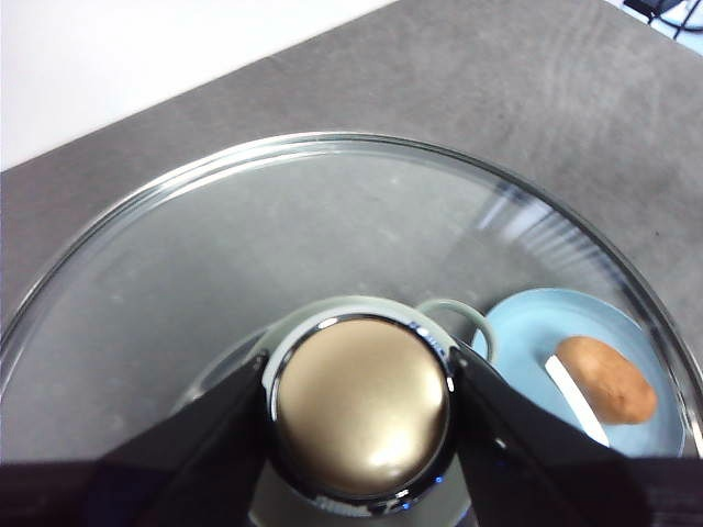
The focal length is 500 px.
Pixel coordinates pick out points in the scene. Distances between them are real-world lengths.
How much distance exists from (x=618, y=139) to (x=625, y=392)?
0.388m

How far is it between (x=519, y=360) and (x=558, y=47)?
53.7 centimetres

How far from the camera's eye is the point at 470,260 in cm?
54.8

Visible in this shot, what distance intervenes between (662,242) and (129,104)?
0.665 meters

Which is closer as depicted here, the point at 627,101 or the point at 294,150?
the point at 294,150

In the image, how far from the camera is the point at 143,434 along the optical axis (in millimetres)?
87

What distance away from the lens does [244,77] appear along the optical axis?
690mm

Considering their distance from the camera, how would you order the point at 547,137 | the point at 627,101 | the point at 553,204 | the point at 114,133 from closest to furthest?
the point at 553,204 < the point at 114,133 < the point at 547,137 < the point at 627,101

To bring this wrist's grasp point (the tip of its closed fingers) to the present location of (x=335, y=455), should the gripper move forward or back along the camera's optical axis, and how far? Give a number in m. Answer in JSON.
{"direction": "back", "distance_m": 0.036}

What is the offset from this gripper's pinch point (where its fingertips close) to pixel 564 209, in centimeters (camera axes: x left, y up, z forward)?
(-8.1, 4.9, 6.6)

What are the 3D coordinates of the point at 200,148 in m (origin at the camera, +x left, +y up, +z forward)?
(0.195, 0.141, 0.612)

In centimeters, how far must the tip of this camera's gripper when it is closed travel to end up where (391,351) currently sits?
2.9

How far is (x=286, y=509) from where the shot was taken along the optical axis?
112 mm

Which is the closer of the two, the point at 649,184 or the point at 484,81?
the point at 649,184

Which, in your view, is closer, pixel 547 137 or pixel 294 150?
pixel 294 150

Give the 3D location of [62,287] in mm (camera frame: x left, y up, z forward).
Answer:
(99, -8, 167)

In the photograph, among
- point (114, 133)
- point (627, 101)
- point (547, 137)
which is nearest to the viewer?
point (114, 133)

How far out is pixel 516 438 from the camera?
85mm

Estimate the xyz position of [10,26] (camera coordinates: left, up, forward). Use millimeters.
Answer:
(337, 229, 478)

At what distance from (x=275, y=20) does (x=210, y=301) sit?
1.384 ft

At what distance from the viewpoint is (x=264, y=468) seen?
0.114 metres

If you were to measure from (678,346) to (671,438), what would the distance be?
342 mm

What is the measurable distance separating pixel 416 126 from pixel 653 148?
1.028 feet

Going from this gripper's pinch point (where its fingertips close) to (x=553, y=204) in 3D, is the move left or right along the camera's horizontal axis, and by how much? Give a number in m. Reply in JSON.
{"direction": "right", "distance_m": 0.077}

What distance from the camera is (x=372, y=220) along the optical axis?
566 millimetres

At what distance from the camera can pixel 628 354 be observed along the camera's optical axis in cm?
49.1

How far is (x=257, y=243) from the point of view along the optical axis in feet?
1.755
